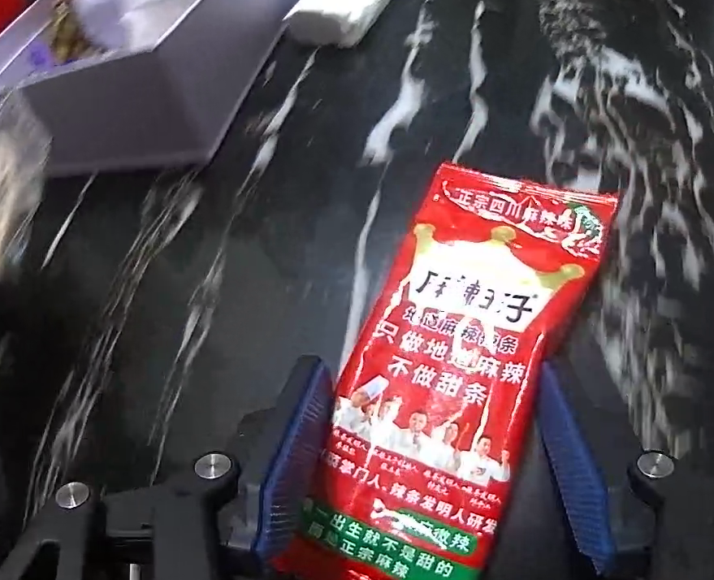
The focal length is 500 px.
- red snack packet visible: YES
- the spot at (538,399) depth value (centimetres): 11.1
